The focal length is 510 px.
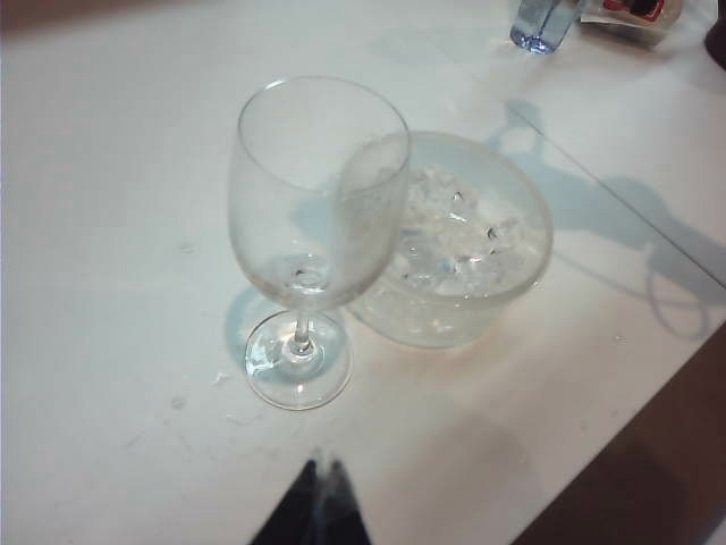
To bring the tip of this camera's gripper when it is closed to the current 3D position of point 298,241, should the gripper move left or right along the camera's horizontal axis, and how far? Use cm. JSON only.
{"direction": "left", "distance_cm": 2.0}

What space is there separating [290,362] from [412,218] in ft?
0.46

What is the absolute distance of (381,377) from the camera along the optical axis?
35.7 cm

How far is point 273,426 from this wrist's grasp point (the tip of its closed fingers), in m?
0.24

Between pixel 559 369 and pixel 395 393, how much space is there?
5.04 inches

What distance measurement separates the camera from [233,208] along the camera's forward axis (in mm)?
219

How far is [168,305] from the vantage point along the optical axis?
0.36 meters

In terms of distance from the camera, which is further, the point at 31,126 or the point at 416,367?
the point at 31,126

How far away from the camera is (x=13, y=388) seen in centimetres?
31.4

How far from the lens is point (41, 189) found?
0.40m

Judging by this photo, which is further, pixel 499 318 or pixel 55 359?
pixel 499 318

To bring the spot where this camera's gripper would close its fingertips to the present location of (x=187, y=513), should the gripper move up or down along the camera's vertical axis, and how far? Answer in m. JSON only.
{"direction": "down", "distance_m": 0.097}

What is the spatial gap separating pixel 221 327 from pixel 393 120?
8.21 inches

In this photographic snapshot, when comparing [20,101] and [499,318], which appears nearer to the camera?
[499,318]

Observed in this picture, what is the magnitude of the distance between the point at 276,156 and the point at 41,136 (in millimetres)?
323

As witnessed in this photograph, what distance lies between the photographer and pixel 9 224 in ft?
1.24

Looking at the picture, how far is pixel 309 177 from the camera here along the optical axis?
23.6cm

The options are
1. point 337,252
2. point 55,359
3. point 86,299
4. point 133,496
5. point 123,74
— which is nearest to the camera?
point 337,252

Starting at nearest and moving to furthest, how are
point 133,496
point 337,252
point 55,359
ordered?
point 337,252 < point 133,496 < point 55,359

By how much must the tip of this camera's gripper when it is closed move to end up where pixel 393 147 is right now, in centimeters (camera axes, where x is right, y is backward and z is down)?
(1.8, -12.3, -9.2)

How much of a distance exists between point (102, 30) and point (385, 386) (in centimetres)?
45.7

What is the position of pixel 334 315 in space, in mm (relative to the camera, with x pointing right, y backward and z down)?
(-28, -378, 30)

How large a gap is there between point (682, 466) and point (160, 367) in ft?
1.18

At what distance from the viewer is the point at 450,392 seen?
1.178ft

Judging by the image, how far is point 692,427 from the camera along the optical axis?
375mm

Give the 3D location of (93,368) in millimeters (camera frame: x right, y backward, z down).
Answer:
(-177, -329, 60)

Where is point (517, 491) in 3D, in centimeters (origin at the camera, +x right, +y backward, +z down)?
(9.2, -32.9, 13.8)
